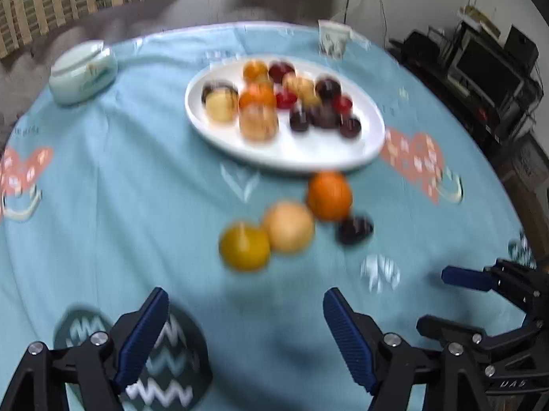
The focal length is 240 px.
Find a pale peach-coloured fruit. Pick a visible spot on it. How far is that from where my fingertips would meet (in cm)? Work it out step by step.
Where the fingertips would meet: at (244, 289), depth ~ 13.1 cm
Pale peach-coloured fruit: at (289, 226), depth ~ 18.7 cm
Forward = object depth - fingertip depth = 18.7 - 13.1 = 5.6 cm
Right of the fingertips ~ 3.4 cm
Down from the fingertips ~ -3.4 cm
Distance = sqrt(forward**2 + right**2 + down**2) = sqrt(5.6**2 + 3.4**2 + (-3.4)**2) = 7.4 cm
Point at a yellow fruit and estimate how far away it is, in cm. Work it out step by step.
Position in the image: (244, 246)
Edge pixels: (219, 246), (268, 246)
Size in the image = 268 - 219 = 49 px
Physical size ~ 3.7 cm
Depth = focal length * physical size / size in the image = 240 * 3.7 / 49 = 18.1 cm
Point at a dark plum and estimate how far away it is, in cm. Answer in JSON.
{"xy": [354, 230], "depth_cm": 19.1}
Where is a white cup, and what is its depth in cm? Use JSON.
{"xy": [332, 38], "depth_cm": 35.8}
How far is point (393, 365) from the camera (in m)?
0.059
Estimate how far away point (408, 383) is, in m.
0.050
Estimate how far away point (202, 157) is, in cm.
24.6
